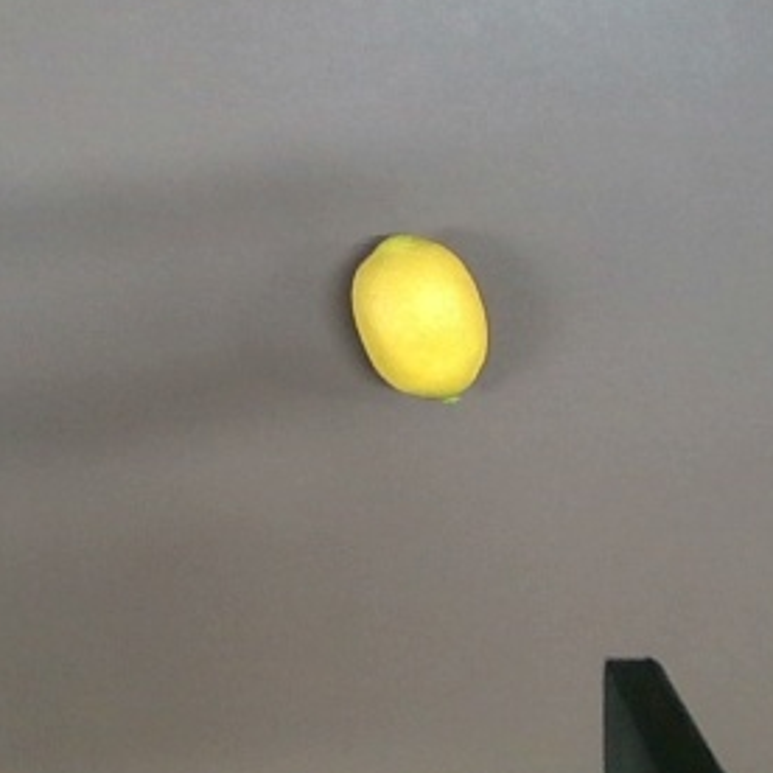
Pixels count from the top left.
> How wide does the hand have to open to take the lemon at column 418, row 306?
(a) 6 cm
(b) 4 cm
(a) 6 cm
